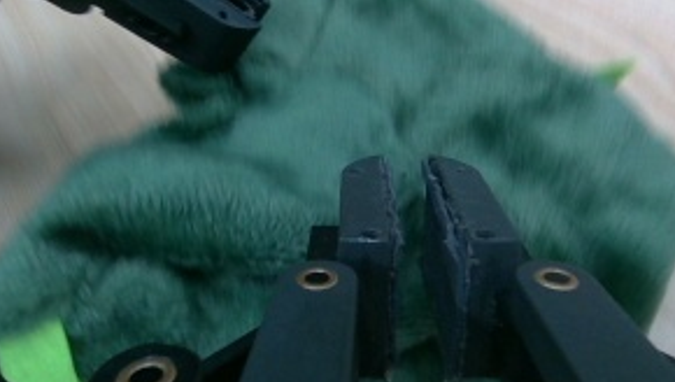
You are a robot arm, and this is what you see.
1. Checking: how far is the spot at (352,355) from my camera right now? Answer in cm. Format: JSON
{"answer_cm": 5.6}
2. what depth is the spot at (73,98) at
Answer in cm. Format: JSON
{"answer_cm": 25.6}
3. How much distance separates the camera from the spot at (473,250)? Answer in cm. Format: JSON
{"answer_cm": 7.3}
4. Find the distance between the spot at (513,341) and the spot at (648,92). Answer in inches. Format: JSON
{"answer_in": 6.1}
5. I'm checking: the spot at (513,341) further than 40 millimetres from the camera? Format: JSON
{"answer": true}
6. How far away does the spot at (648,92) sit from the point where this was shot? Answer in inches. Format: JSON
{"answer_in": 7.1}
